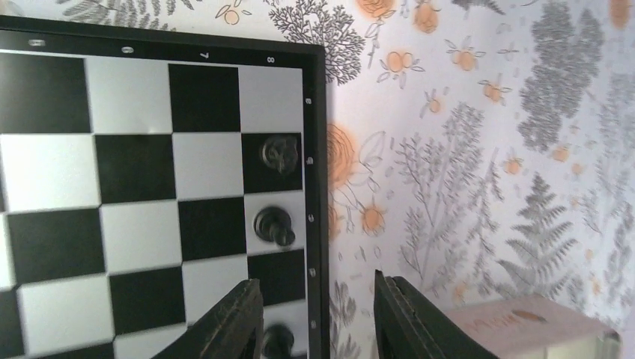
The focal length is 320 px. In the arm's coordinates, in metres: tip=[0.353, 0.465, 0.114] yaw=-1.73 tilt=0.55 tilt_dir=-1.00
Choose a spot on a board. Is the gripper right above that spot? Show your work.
Board: pixel (141, 120)
Going straight down, the gripper lands at: (263, 235)
Offset right in the image ≈ -0.054 m
Offset up in the image ≈ 0.058 m
Image right, in the arm's axes = (cos(yaw), sin(yaw)) = (cos(-1.73), sin(-1.73)) = (-0.159, -0.987)
Image up, in the arm's axes = (-sin(yaw), cos(yaw)) = (0.987, -0.159)
Move = offset right × image right + offset up × image up = -0.054 × (-0.159, -0.987) + 0.058 × (0.987, -0.159) = (0.066, 0.044) m
Goal = tip + move = (0.353, 0.465) + (0.066, 0.044) = (0.419, 0.509) m
Length of the move = √(0.066² + 0.044²) = 0.079 m
Lined up (within 0.02 m)? 0.079 ≥ 0.02, so no
